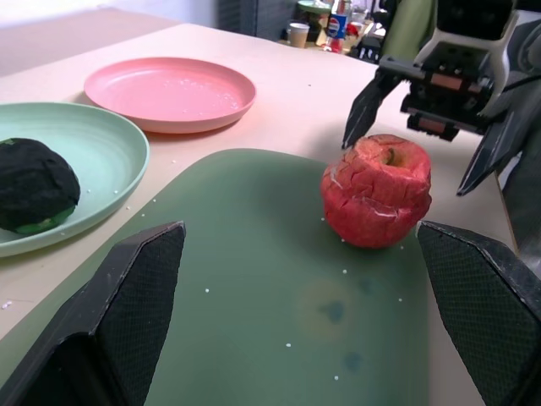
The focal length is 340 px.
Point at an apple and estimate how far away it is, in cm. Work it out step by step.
Location: (376, 190)
Endpoints: (334, 229), (424, 151)
Size in pixels = √((424 − 334)² + (229 − 151)²) = 119 px
Actual size ≈ 7.8 cm
Distance = focal length × actual size ÷ size in pixels = 340 × 7.8 ÷ 119 = 22.3 cm
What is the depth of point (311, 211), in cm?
26.3
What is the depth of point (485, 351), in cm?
7.1
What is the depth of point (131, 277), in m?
0.067
